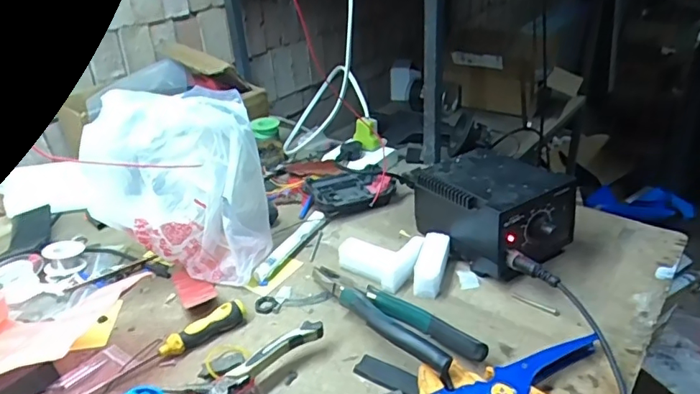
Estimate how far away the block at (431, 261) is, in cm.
56.5
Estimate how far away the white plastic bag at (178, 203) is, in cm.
57.0
